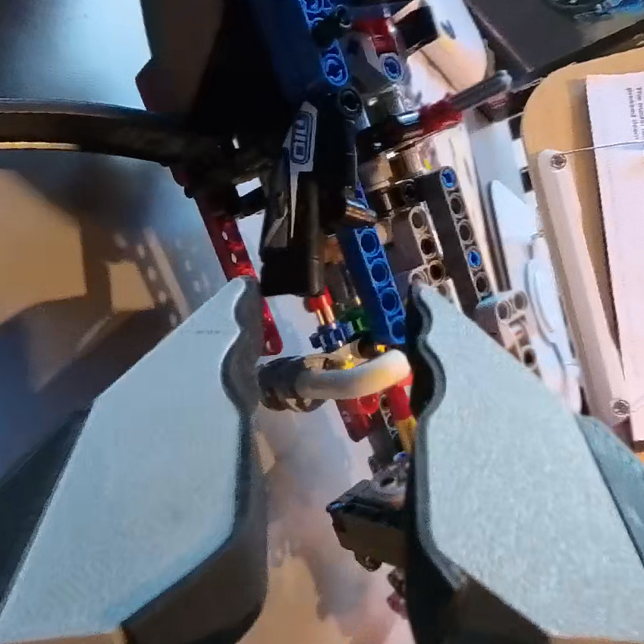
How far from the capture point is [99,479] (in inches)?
3.22

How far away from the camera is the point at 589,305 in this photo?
0.448m

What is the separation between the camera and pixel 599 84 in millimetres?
477

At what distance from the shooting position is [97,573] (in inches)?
2.71

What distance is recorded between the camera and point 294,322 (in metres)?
0.254

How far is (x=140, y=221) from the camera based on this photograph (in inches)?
8.27

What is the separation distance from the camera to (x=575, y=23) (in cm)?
54.2
